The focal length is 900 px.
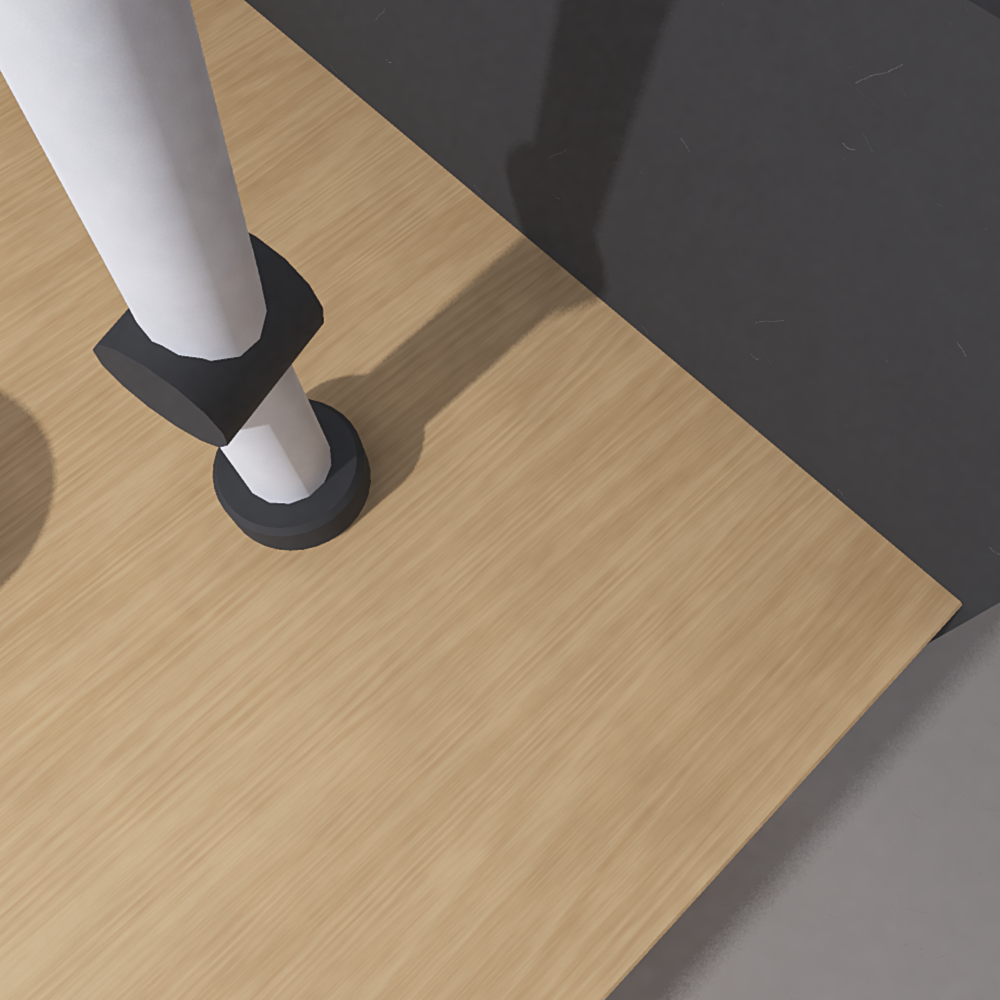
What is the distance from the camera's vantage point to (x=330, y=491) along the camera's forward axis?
566mm

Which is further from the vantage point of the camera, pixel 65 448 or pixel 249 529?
pixel 65 448

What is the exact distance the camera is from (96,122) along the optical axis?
25.8cm

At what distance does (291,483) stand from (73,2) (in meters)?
0.341

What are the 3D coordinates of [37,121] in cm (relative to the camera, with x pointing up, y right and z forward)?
(11.1, -13.6, 26.4)

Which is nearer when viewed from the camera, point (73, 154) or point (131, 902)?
point (73, 154)

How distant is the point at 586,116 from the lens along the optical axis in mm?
524

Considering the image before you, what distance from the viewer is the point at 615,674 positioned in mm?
552

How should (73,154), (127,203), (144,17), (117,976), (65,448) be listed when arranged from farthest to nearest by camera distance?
(65,448) → (117,976) → (127,203) → (73,154) → (144,17)

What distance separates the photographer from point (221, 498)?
0.568 meters

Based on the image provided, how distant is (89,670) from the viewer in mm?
562

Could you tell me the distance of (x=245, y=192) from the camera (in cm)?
70.3

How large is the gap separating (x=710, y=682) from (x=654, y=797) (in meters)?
0.077

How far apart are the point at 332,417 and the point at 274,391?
0.416 ft

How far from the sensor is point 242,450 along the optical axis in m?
0.494

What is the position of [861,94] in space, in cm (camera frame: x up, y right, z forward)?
(16.7, 14.9, 37.3)

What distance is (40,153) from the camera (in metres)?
0.724

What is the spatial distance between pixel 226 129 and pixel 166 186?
1.618ft

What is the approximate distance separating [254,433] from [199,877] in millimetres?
256

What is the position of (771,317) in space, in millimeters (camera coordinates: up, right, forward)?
(105, 156, 518)

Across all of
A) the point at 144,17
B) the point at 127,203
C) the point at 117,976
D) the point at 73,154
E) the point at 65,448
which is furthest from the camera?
the point at 65,448

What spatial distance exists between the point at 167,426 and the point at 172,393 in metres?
0.236

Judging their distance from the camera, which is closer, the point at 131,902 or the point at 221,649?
the point at 131,902
